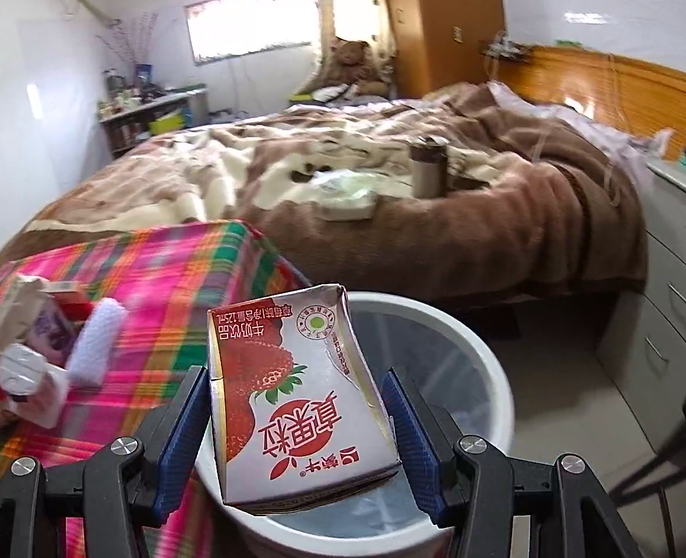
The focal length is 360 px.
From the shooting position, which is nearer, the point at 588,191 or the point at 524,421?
the point at 588,191

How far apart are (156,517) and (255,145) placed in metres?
1.095

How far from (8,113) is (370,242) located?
191.8 centimetres

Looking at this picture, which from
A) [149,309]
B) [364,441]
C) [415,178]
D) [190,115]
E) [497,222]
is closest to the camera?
[364,441]

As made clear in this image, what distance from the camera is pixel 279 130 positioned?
4.070 ft

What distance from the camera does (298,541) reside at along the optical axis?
163mm

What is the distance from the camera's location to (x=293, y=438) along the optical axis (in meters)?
0.092

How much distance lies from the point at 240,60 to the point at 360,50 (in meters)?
0.901

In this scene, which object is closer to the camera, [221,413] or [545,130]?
[221,413]

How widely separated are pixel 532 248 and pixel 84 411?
75.0 cm

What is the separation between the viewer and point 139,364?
0.960ft

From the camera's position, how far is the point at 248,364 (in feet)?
0.360

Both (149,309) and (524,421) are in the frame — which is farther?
(524,421)

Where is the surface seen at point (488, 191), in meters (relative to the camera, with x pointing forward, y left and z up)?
(0.687, -0.303, 0.178)

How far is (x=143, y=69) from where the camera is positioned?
7.026ft

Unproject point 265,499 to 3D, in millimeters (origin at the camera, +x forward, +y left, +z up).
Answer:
(80, 18, -57)

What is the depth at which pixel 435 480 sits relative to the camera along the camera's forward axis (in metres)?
0.072

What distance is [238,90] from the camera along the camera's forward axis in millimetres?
2425

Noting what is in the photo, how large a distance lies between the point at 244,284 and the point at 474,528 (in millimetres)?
420

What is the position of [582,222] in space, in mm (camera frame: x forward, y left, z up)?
(655, -524, 121)

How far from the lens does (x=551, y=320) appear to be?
994 mm

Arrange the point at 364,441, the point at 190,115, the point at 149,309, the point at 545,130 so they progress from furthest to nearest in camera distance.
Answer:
the point at 190,115
the point at 545,130
the point at 149,309
the point at 364,441

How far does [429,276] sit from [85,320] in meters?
0.550
